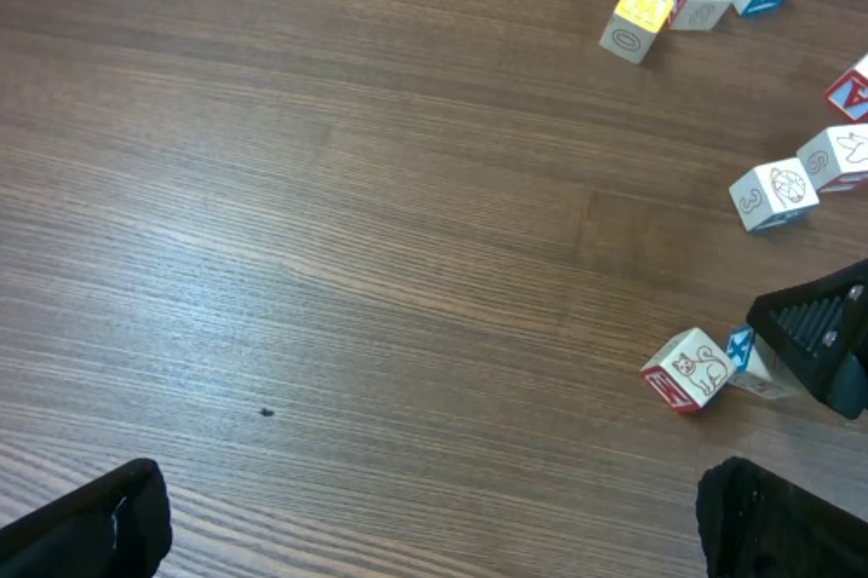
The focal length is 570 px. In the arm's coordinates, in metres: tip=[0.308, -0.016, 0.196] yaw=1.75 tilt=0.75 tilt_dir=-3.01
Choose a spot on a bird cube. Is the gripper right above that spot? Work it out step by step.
Bird cube: pixel (688, 372)
Where the gripper would land: (422, 471)
Error right in the picture ≈ 0.133 m
Error up in the picture ≈ 0.049 m
Picture right, in the arm's axes = (cos(yaw), sin(yaw)) = (cos(1.75), sin(1.75)) = (-0.178, 0.984)
Picture up, in the arm's axes = (-sin(yaw), cos(yaw)) = (-0.984, -0.178)
Move = error right * picture right + error up * picture up = 0.133 * (-0.178, 0.984) + 0.049 * (-0.984, -0.178) = (-0.072, 0.122) m
New position = tip + move = (0.308, -0.016) + (-0.072, 0.122) = (0.236, 0.106) m
Distance to move = sqrt((-0.072)^2 + 0.122^2) = 0.142 m
Lined up (within 0.02 m)? 0.142 >= 0.02, so no
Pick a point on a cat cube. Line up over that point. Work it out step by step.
Cat cube: pixel (773, 193)
Where the gripper would land: (422, 471)
Error right in the picture ≈ 0.194 m
Error up in the picture ≈ 0.151 m
Picture right, in the arm's axes = (cos(yaw), sin(yaw)) = (cos(1.75), sin(1.75)) = (-0.178, 0.984)
Picture up, in the arm's axes = (-sin(yaw), cos(yaw)) = (-0.984, -0.178)
Move = error right * picture right + error up * picture up = 0.194 * (-0.178, 0.984) + 0.151 * (-0.984, -0.178) = (-0.183, 0.164) m
New position = tip + move = (0.308, -0.016) + (-0.183, 0.164) = (0.125, 0.148) m
Distance to move = sqrt((-0.183)^2 + 0.164^2) = 0.246 m
Lined up to begin with (within 0.02 m)? 0.246 >= 0.02, so no
